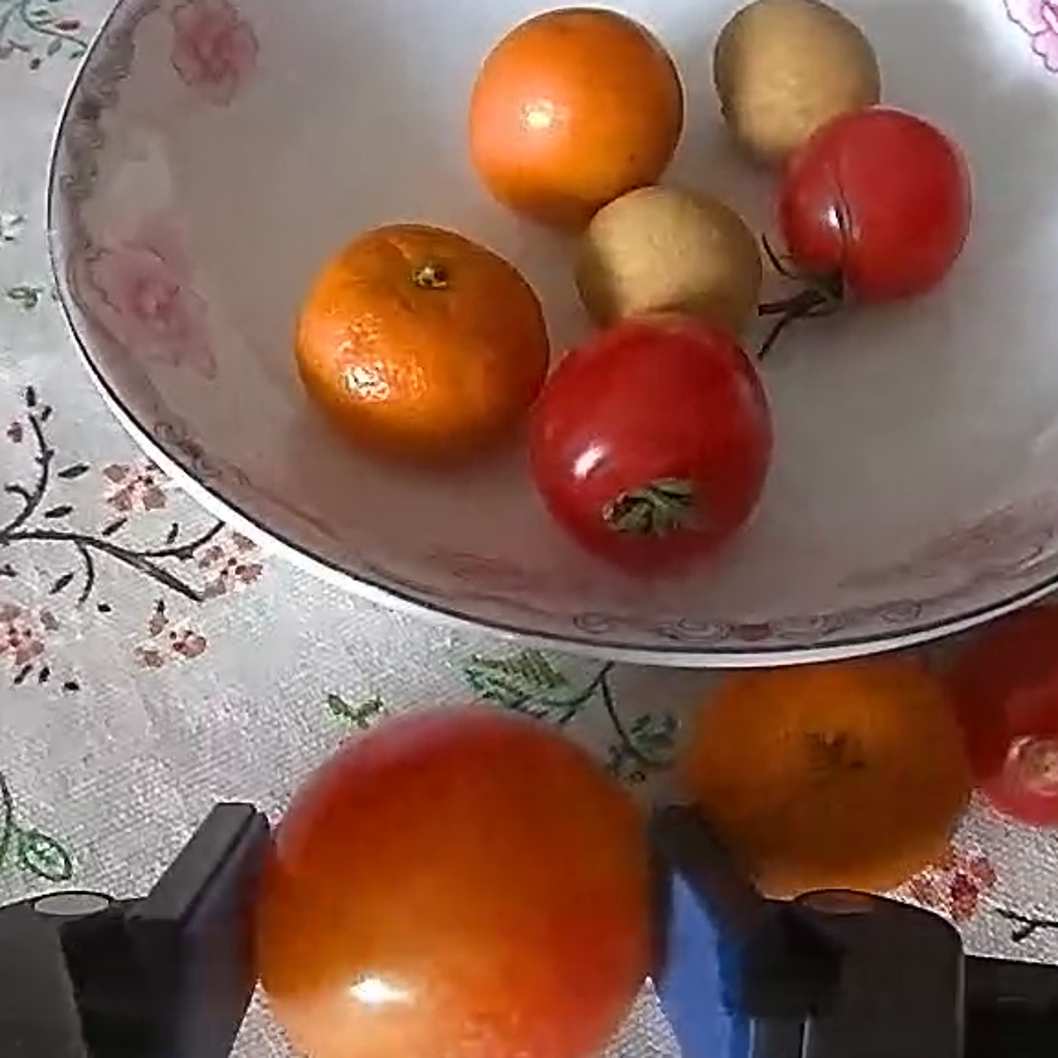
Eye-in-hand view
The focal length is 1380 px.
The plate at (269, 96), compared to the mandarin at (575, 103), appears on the left side in the image.
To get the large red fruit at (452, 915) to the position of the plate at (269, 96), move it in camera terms 3.1cm left, 10.9cm up and 9.3cm forward.
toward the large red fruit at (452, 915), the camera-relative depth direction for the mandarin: closer
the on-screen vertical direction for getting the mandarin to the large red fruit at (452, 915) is down
